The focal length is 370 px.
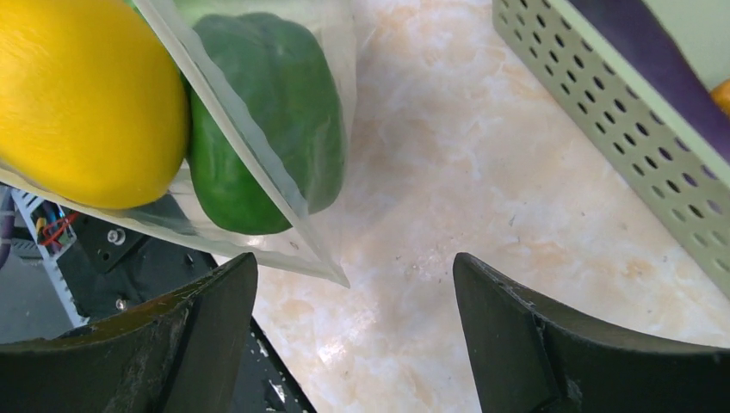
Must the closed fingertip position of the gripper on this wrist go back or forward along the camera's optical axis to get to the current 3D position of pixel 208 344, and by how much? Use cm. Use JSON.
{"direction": "back", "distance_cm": 5.0}

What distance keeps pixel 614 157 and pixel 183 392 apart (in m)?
0.237

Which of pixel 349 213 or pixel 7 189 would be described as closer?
pixel 349 213

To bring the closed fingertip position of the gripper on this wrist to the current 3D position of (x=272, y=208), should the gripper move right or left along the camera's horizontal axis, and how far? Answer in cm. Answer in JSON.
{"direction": "left", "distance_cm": 3.4}

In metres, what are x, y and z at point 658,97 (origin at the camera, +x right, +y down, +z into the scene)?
(0.118, -0.045, 0.148)

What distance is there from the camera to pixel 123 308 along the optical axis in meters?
0.288

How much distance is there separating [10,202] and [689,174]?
511 millimetres

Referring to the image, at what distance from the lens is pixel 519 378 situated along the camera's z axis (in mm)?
88

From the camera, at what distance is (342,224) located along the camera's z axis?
0.261 metres

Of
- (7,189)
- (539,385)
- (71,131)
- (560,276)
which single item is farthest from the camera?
(7,189)

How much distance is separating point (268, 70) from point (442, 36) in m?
0.171

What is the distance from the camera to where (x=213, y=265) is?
282 millimetres

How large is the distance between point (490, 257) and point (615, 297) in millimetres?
72

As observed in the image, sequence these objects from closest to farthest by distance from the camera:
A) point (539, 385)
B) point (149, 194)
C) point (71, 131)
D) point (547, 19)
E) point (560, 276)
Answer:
point (539, 385) → point (71, 131) → point (149, 194) → point (547, 19) → point (560, 276)

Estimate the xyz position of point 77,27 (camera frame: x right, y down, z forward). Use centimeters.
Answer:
(-8.3, -5.2, 10.6)

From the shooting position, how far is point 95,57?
0.110 metres

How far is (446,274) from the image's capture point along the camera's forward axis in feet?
0.780

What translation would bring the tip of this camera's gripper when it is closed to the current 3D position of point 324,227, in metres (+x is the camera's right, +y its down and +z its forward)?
(-0.025, -0.007, 0.115)

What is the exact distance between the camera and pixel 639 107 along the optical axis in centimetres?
16.1

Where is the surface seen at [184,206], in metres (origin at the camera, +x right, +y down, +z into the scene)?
(-0.143, -0.002, 0.294)

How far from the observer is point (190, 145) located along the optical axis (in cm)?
14.3

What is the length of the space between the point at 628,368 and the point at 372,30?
0.275 meters

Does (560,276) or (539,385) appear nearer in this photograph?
(539,385)

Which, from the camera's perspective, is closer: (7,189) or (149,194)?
(149,194)

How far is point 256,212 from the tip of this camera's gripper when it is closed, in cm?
4.5

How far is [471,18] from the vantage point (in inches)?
10.18

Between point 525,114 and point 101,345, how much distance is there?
0.246 m
